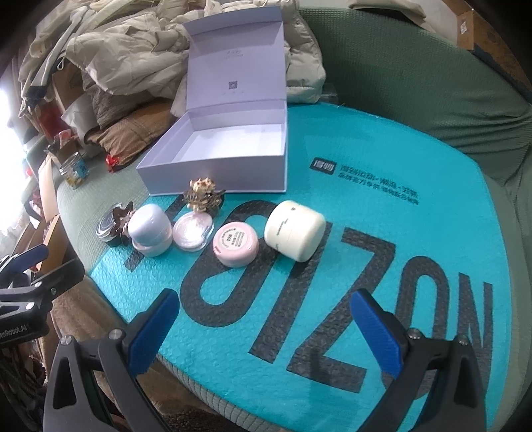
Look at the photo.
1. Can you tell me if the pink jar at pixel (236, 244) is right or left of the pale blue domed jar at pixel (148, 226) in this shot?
right
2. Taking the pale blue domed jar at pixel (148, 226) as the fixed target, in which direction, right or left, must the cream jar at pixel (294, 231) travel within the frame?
left
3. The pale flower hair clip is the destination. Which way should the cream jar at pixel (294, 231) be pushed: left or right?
left
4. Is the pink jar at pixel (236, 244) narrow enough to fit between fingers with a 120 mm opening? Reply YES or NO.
YES
